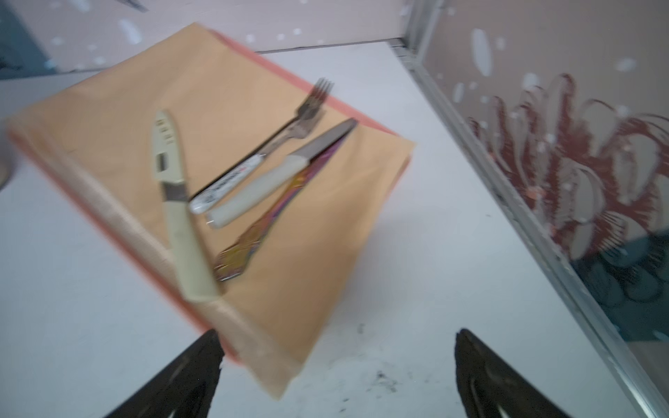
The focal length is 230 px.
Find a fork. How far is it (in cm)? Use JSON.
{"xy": [307, 108], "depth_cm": 30.7}
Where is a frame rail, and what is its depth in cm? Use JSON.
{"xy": [506, 189], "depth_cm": 31.0}
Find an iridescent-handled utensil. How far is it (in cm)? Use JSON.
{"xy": [253, 235], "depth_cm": 21.7}
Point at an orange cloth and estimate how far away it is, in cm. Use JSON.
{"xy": [253, 108], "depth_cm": 30.1}
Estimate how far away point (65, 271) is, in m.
0.199
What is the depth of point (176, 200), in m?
0.231
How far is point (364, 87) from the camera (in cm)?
35.9
